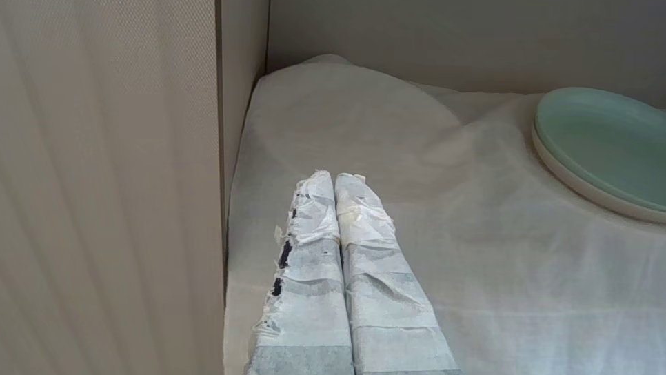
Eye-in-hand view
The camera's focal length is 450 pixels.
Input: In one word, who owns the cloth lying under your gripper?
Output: Unknown
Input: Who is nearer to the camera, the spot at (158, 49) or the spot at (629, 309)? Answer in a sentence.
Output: That would be the spot at (158, 49).
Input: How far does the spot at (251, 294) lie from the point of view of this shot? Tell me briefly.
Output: Somewhere near 14.5 inches.
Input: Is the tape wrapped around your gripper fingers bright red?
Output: No, it's whitish.
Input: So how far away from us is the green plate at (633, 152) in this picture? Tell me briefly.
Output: 20.2 inches from the camera.
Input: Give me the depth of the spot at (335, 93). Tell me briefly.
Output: Maybe 20.6 inches.
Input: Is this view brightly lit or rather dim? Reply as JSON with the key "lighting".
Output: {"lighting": "rather dim"}
